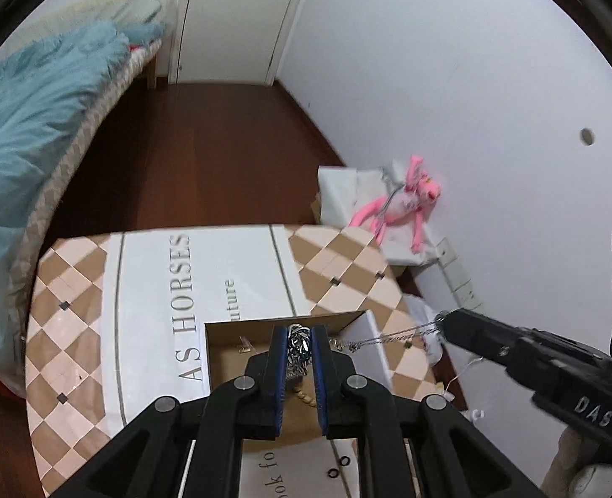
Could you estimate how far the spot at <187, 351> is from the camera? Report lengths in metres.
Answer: I'd say 0.252 metres.
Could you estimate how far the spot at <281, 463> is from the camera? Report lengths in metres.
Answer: I'd say 0.206 metres.
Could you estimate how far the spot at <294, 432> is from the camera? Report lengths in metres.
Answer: I'd say 0.233 metres.
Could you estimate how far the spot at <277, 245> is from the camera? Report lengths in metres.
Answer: I'd say 0.381 metres.
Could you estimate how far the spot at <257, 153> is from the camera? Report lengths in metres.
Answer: I'd say 1.288 metres.
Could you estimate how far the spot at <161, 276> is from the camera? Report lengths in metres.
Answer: I'd say 0.293 metres.
